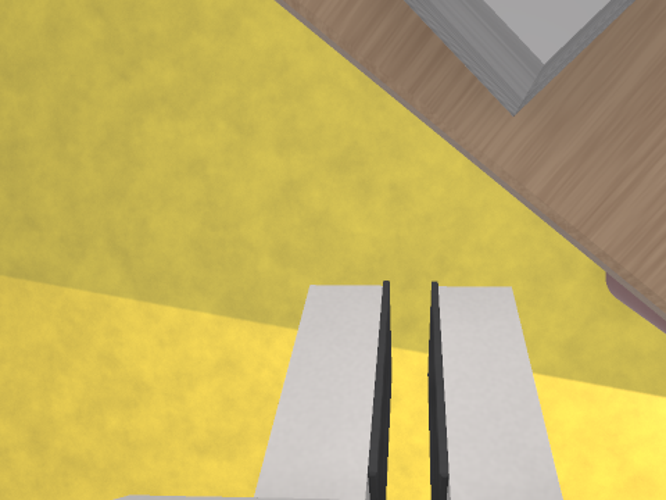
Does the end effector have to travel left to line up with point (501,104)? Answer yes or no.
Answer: no
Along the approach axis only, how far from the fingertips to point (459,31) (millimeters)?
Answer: 38 millimeters
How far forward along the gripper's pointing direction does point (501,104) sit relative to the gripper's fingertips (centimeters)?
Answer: 5.1 centimeters
